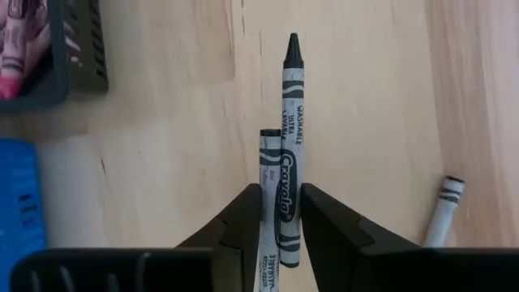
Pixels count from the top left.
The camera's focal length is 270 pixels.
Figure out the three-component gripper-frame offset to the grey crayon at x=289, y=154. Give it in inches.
0.0 in to the right, 0.8 in up, 0.2 in back.
